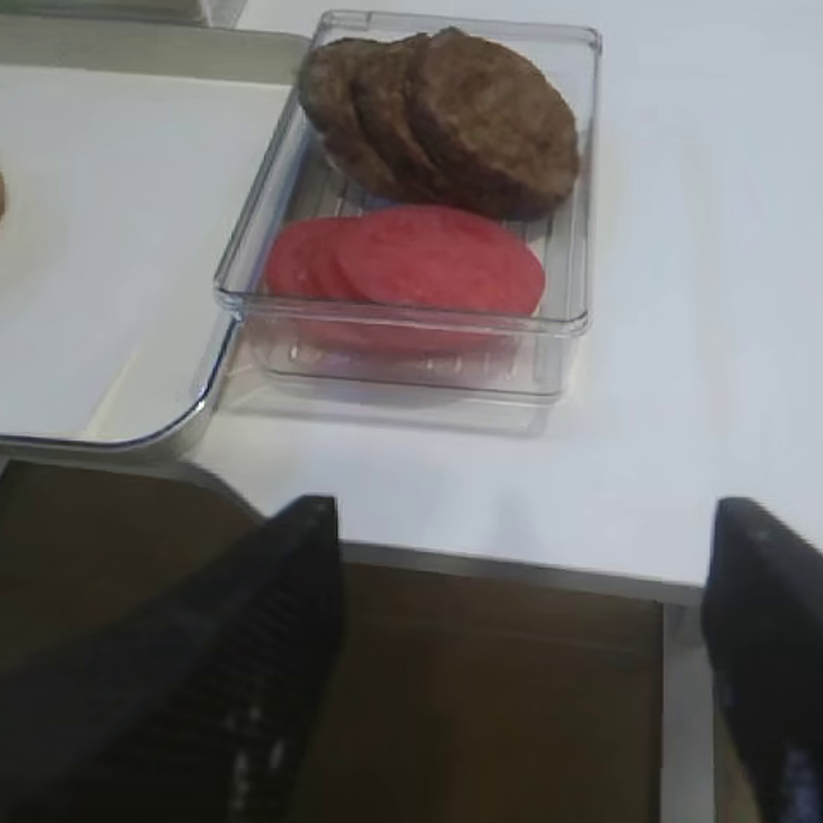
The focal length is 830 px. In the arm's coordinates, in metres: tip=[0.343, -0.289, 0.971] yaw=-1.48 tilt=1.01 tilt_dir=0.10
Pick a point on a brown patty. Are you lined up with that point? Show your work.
Brown patty: pixel (487, 115)
Going straight down, the gripper lands at: (530, 779)
Offset right in the image ≈ -0.018 m
Offset up in the image ≈ 0.250 m
Image right, in the arm's axes = (cos(yaw), sin(yaw)) = (cos(-1.48), sin(-1.48)) = (0.091, -0.996)
Image up, in the arm's axes = (-sin(yaw), cos(yaw)) = (0.996, 0.091)
Move = offset right · image right + offset up · image up = -0.018 · (0.091, -0.996) + 0.250 · (0.996, 0.091) = (0.247, 0.041) m
New position = tip + move = (0.343, -0.289) + (0.247, 0.041) = (0.590, -0.248) m
Length of the move = √(0.247² + 0.041²) = 0.250 m
Lined up (within 0.02 m)? 0.250 ≥ 0.02, so no
